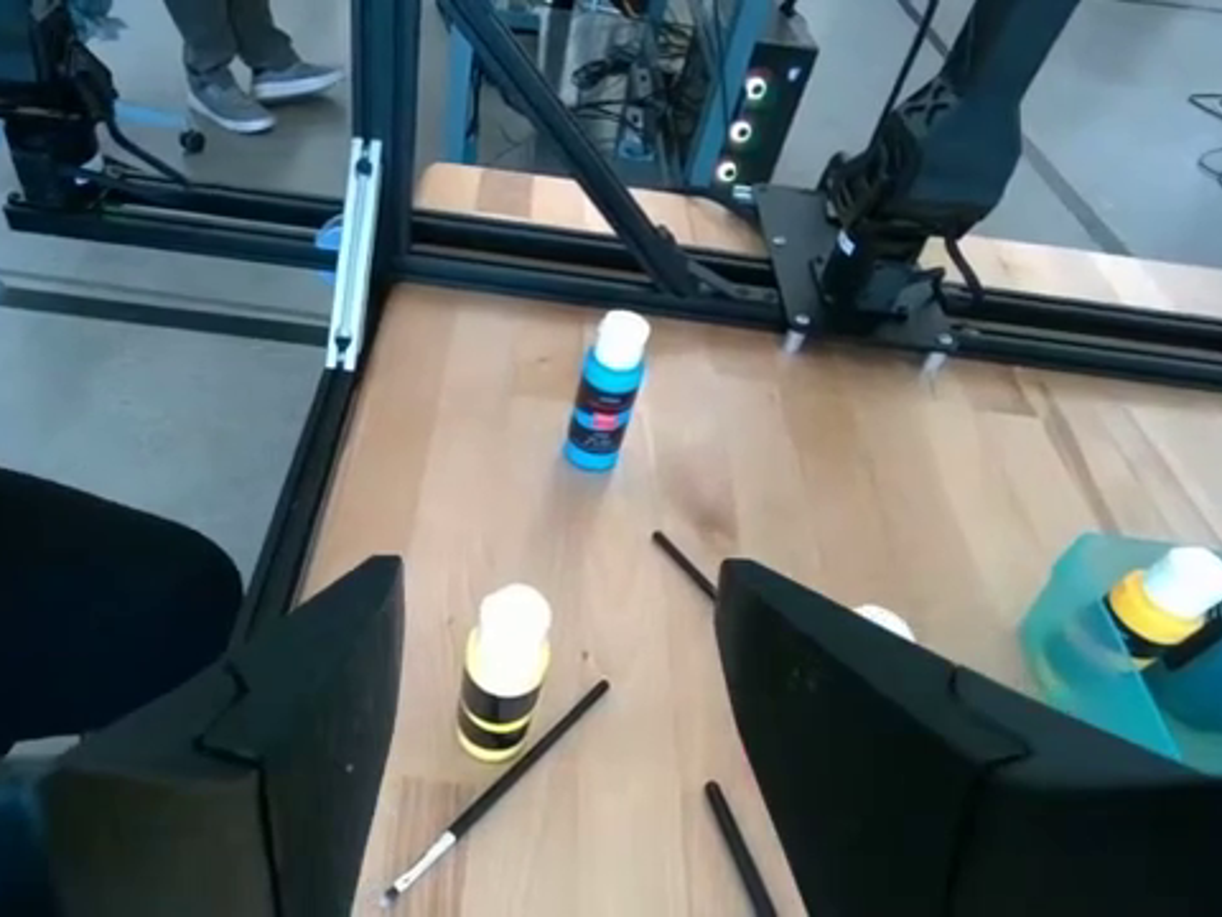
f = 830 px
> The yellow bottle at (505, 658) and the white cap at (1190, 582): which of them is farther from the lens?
white cap
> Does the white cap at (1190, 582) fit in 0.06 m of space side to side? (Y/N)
Y.
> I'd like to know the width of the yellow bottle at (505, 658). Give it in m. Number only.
0.031
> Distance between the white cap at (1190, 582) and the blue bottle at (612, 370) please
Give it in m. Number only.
0.279
